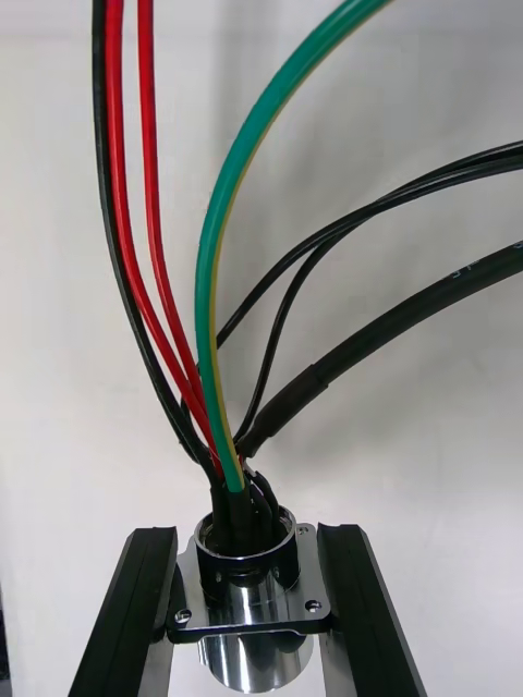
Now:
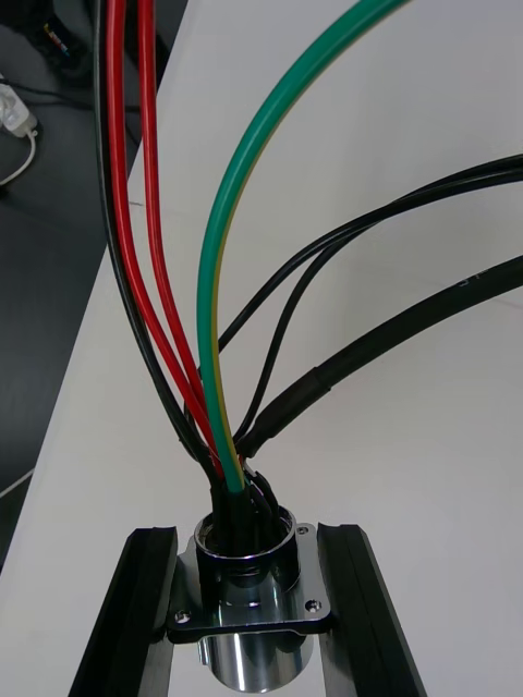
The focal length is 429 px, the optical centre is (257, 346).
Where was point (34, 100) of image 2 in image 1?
out of view
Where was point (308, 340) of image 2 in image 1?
[428, 248]
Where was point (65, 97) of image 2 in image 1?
out of view
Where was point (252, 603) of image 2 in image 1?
moved
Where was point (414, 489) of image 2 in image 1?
out of view
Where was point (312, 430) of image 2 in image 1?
[461, 447]
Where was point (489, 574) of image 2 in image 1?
out of view
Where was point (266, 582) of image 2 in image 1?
moved
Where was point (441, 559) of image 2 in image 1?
out of view
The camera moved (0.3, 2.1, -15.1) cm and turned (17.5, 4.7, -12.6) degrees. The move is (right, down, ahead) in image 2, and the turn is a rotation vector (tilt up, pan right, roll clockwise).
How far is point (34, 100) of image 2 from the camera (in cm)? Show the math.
Match in image 1: out of view, so can't triangulate
Depth by eye ≈ 112.2 cm
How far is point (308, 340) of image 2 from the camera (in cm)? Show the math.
Match in image 1: (428, 248)
Lens distortion: small
Without the rotation = (428, 248) rotated by (-17.5, -4.7, 12.6) degrees = (389, 415)
Parallax in x = 389 − 308 = 81 px
Pixels from centre = 389 − 257 = 132 px
Depth = (focal length × move right − pixels from centre × move ahead) ÷ parallax = (429 × 0.3 − 132 × (-15.1)) ÷ 81 = (128.7 − (-1993.2)) ÷ 81 = 2121.9 ÷ 81 = 26.2 cm
